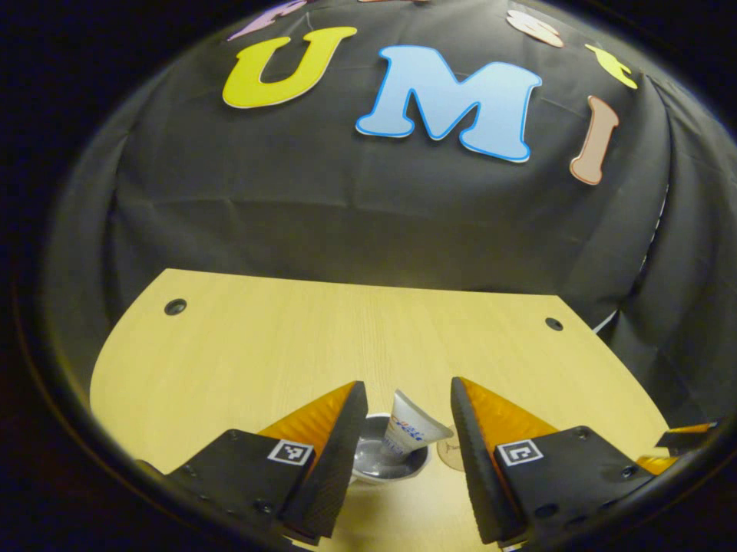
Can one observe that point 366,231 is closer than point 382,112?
No

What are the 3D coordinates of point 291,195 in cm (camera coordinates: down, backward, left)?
(-21.3, -53.2, 19.0)

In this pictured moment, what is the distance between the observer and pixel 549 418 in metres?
0.250

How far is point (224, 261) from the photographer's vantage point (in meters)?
0.626

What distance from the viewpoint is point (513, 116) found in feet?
1.191

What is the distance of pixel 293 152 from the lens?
0.477 meters

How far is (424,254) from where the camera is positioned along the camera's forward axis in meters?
0.585

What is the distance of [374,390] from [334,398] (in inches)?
9.24

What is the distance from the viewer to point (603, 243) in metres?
0.491

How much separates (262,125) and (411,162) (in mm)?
384

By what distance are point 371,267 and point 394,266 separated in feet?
0.190

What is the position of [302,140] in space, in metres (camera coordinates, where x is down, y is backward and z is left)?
(-0.345, -0.462, 0.165)

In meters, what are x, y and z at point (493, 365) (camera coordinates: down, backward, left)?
(0.188, -0.374, -0.221)

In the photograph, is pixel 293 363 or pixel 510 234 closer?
pixel 293 363

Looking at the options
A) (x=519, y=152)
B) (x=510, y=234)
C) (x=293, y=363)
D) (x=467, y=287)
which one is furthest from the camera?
(x=467, y=287)

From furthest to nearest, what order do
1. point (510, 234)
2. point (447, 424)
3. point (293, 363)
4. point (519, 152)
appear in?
point (510, 234) > point (519, 152) > point (293, 363) > point (447, 424)

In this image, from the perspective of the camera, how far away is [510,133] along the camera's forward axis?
389mm

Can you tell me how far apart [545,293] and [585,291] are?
0.605 ft

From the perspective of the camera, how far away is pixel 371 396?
0.310 meters

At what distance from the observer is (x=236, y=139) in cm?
45.4

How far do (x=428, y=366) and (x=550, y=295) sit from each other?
558mm

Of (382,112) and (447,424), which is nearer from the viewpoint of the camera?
(447,424)

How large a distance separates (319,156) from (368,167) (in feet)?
0.381
